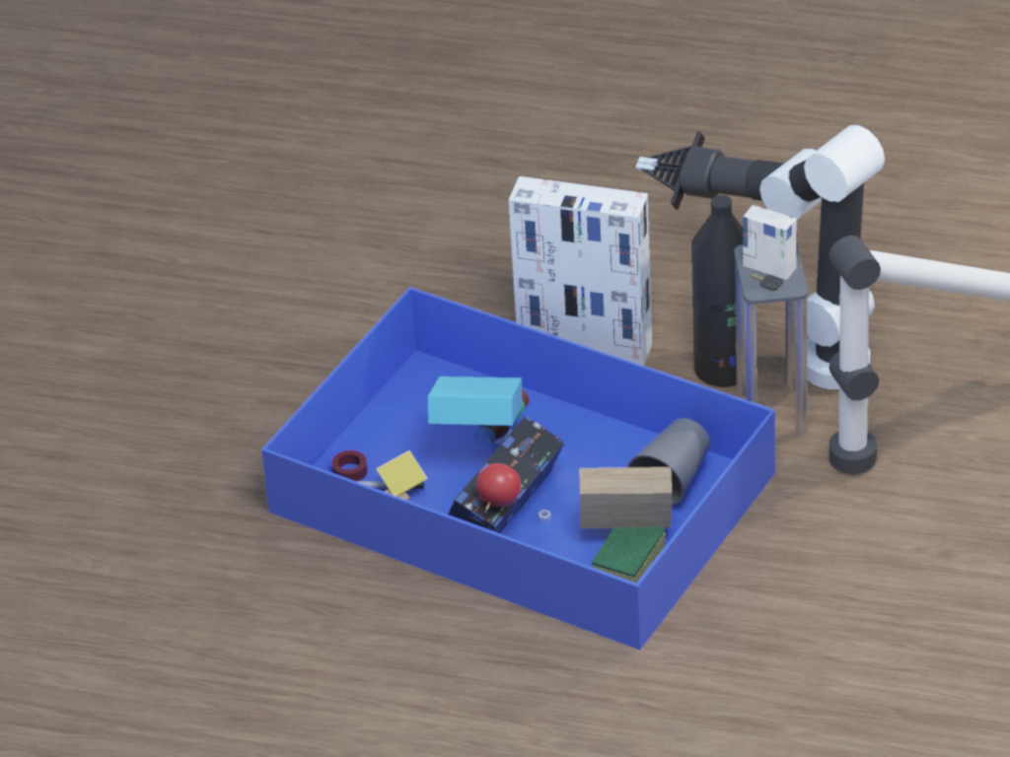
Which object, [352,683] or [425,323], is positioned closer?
[352,683]

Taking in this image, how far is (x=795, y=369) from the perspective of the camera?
558.4 centimetres

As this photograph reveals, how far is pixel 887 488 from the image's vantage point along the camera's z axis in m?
5.442

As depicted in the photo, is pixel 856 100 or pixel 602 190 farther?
pixel 856 100

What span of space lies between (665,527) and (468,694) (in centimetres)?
41.3

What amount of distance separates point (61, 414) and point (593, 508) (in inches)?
33.31

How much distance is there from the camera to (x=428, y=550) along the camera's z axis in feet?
17.487

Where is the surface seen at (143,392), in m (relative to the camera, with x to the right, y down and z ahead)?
(-0.533, 0.021, 5.677)

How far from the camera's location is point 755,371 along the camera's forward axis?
17.865ft

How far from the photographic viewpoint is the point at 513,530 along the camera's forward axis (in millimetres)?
5409

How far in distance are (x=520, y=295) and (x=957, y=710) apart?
0.964m

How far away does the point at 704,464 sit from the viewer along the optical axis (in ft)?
18.023

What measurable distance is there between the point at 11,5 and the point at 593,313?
1.367 meters

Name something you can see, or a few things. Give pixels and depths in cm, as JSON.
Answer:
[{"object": "tile", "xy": [401, 473], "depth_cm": 545.3}, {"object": "key", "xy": [769, 281], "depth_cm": 537.6}]

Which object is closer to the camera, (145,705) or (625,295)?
(145,705)

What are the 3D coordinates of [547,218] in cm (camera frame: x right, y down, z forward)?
(6.2, -23.0, 552.7)

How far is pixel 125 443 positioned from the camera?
18.354 feet

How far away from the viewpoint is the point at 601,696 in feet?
16.929
